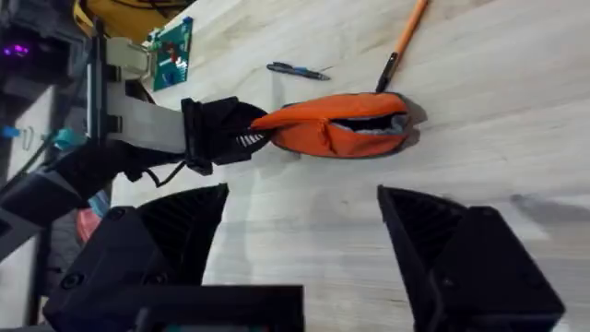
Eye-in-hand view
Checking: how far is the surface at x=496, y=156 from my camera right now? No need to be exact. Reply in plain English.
Estimated at 360 millimetres.
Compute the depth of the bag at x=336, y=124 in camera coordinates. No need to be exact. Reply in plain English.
Looks like 394 millimetres.
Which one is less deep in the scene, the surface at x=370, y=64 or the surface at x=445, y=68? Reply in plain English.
The closer one is the surface at x=445, y=68.
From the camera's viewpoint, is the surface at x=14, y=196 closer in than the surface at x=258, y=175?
Yes
